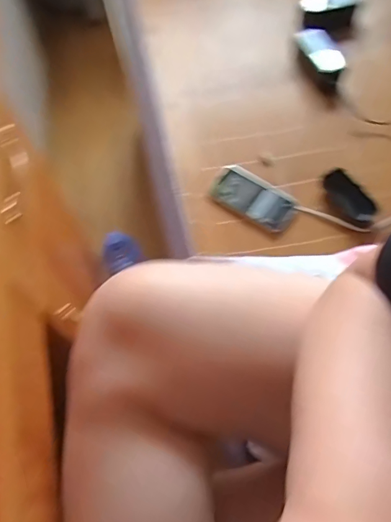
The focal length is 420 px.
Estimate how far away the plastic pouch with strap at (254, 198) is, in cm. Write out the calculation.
Endpoints: (216, 178), (292, 221)
True size ≈ 15.3 cm
Size in the image = √((292 - 216)² + (221 - 178)²) = 87 px
Depth = focal length · true size / size in the image = 420 · 15.3 / 87 = 73.9 cm
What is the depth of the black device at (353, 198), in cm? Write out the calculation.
Endpoints: (323, 175), (372, 223)
True size ≈ 11.9 cm
Size in the image = √((372 - 323)² + (223 - 175)²) = 69 px
Depth = focal length · true size / size in the image = 420 · 11.9 / 69 = 72.4 cm
